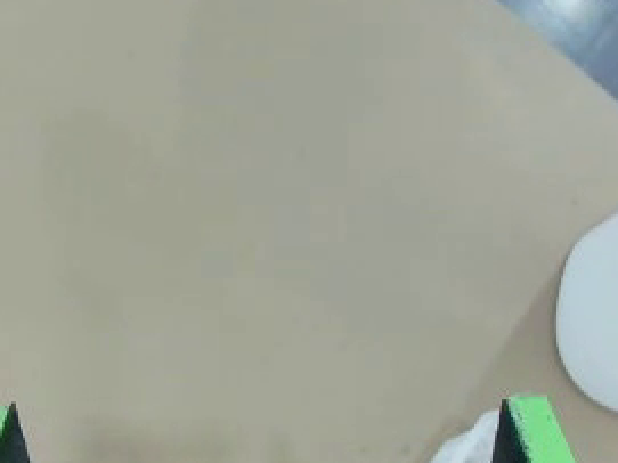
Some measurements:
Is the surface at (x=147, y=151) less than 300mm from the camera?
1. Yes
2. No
2.
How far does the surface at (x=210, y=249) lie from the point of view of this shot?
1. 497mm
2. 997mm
1.
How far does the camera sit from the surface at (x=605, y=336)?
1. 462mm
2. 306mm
1.
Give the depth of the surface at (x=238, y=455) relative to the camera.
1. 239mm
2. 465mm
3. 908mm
2.
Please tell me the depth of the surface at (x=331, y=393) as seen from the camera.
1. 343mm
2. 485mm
2.
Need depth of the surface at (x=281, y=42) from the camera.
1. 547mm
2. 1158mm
1.
